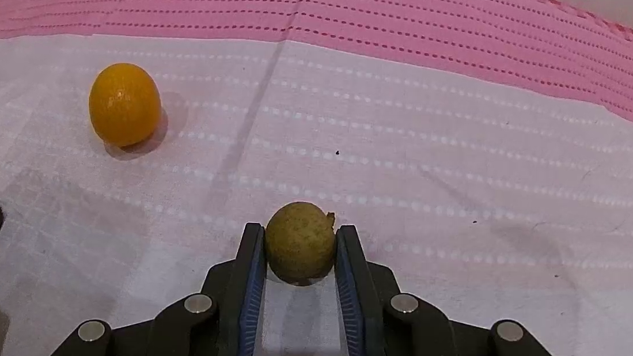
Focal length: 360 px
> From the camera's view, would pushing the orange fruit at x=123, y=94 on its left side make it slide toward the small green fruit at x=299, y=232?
yes
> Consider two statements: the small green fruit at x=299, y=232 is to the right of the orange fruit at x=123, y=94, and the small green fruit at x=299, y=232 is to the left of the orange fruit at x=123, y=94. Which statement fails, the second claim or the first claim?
the second claim
